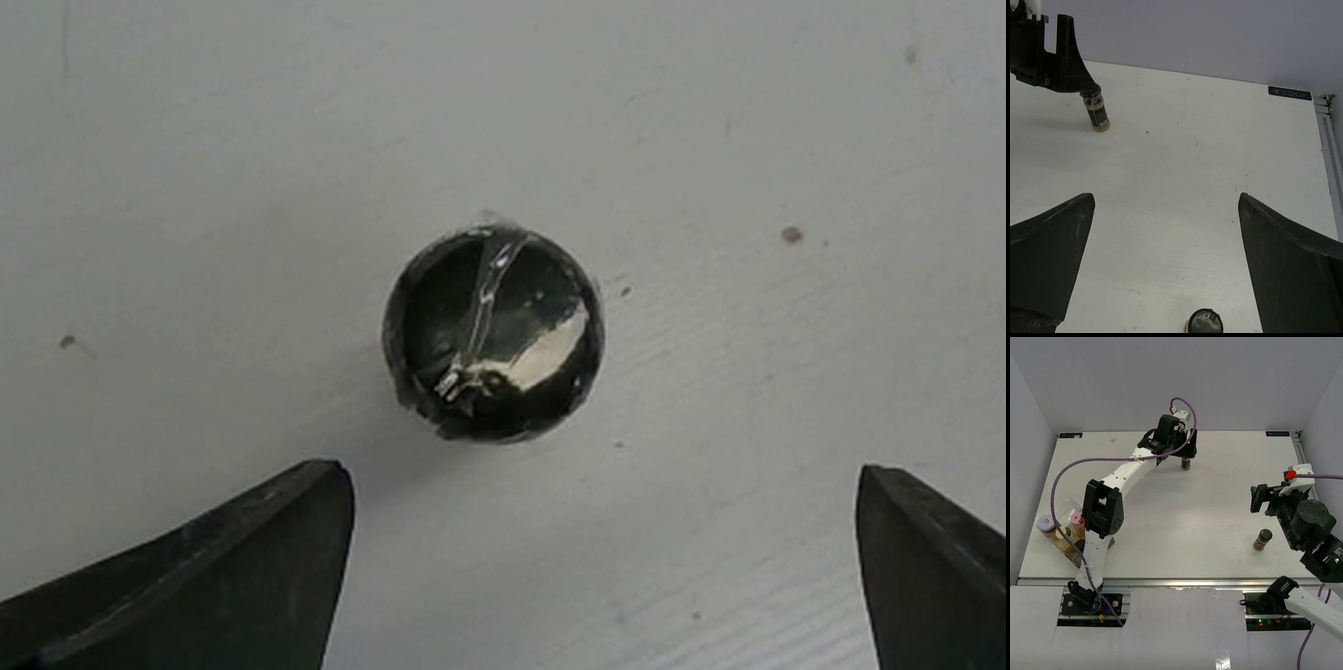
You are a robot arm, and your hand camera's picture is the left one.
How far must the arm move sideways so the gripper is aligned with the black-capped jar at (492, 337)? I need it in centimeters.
left 2.1 centimeters
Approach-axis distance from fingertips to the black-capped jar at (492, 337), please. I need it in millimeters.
42 millimeters
